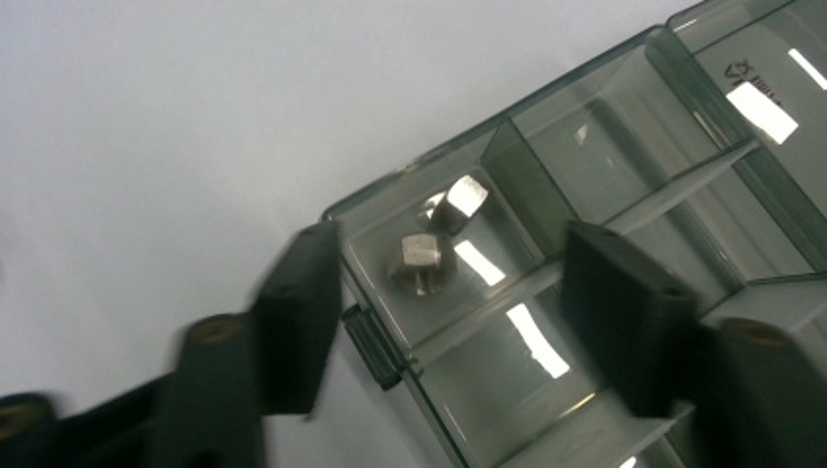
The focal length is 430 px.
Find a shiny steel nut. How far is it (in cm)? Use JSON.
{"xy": [461, 203], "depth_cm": 14.1}
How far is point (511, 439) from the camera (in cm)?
14.8
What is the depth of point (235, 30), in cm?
17.4
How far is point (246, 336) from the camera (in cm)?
6.4
